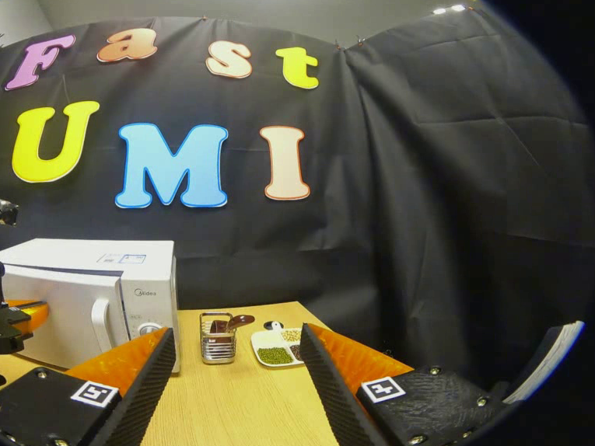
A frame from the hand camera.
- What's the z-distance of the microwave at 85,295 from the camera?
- 26.4 cm
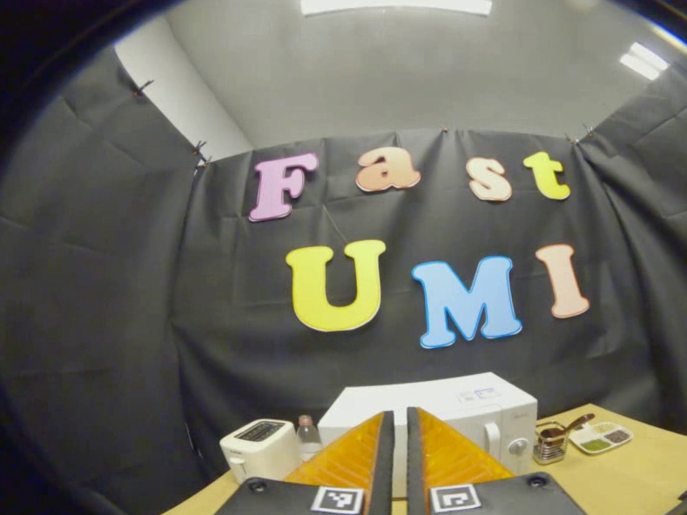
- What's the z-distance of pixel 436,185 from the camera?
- 102.1 cm
